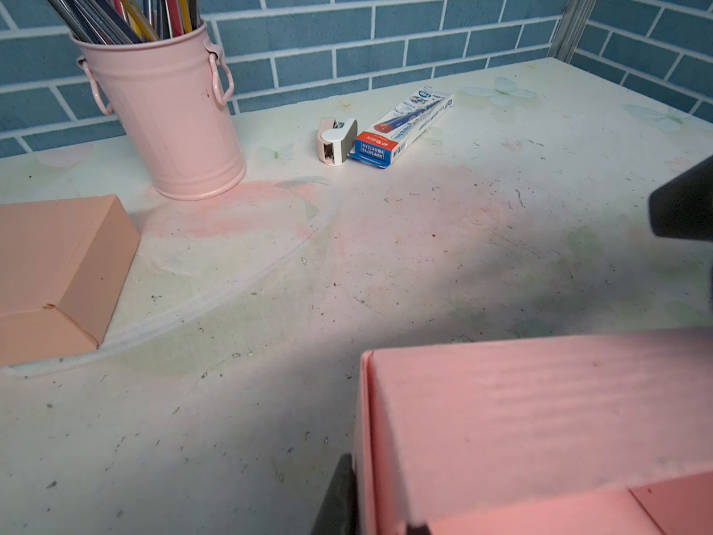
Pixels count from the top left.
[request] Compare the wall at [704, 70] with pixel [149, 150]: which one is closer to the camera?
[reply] pixel [149, 150]
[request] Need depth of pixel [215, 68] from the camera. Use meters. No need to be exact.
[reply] 0.27
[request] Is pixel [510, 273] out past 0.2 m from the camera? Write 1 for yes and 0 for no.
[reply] 1
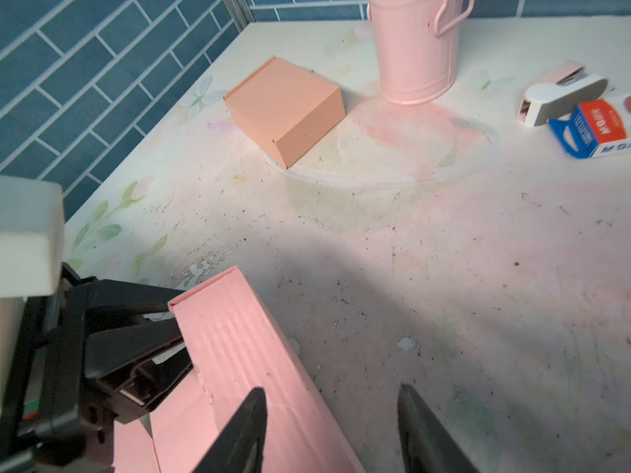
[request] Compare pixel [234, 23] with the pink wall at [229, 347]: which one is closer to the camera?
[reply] pink wall at [229, 347]
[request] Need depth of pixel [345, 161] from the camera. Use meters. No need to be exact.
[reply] 0.32
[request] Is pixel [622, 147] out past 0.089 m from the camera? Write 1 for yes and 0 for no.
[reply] 1
